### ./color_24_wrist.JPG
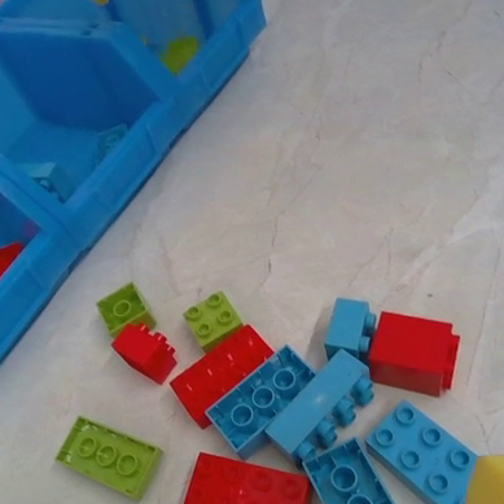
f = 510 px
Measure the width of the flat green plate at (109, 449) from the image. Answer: About 3.1 cm.
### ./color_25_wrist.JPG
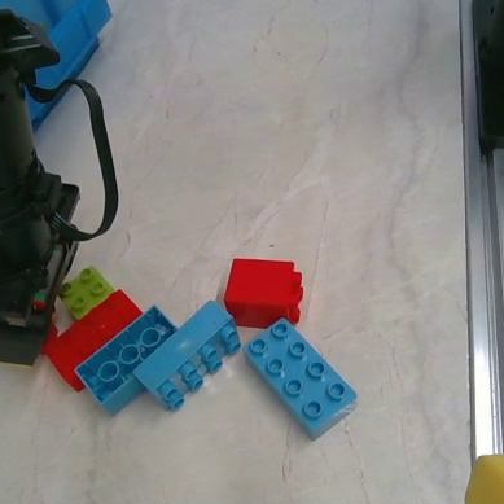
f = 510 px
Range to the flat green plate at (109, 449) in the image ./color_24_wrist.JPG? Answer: About 31.8 cm.
